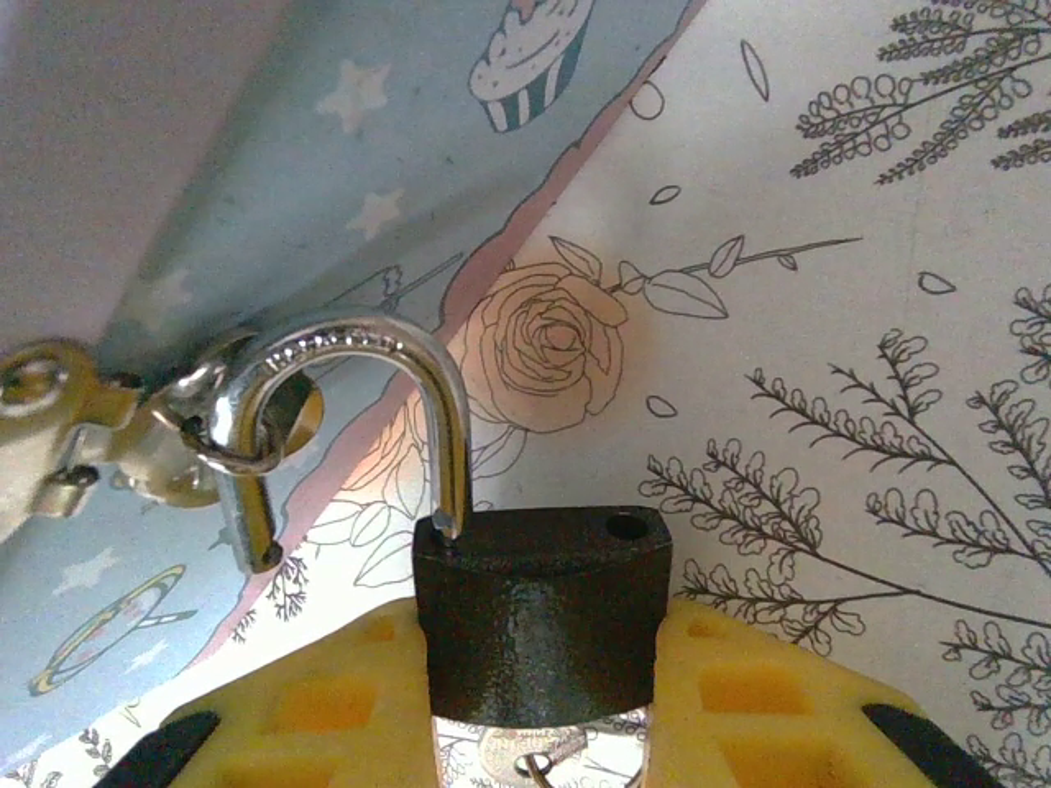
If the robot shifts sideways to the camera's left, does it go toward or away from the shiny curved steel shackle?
toward
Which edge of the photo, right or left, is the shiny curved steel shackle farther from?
right
